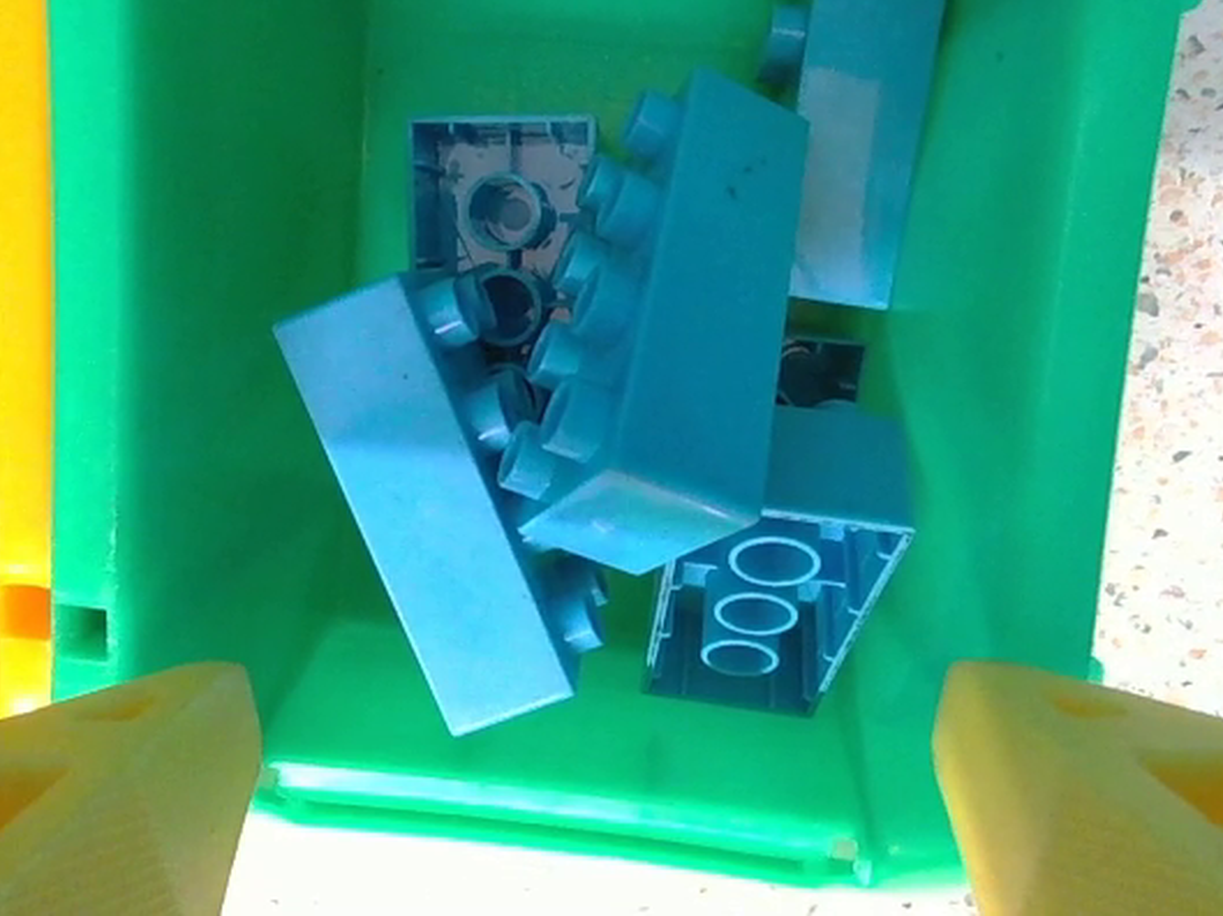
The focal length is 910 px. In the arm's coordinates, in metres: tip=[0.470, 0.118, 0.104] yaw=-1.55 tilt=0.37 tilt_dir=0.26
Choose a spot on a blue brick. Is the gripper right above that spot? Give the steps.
Blue brick: at (641, 466)
Going straight down, the gripper lands at: (618, 583)
Offset right in the image: about 0.004 m
Offset up in the image: about 0.023 m
Image right, in the arm's axes = (cos(yaw), sin(yaw)) = (cos(-1.55), sin(-1.55)) = (0.021, -1.000)
Image up, in the arm's axes = (-sin(yaw), cos(yaw)) = (1.000, 0.021)
Move = offset right * image right + offset up * image up = 0.004 * (0.021, -1.000) + 0.023 * (1.000, 0.021) = (0.023, -0.004) m
New position = tip + move = (0.470, 0.118) + (0.023, -0.004) = (0.493, 0.114) m
Length of the move = sqrt(0.023^2 + (-0.004)^2) = 0.023 m
Lined up (within 0.02 m)? 0.023 >= 0.02, so no
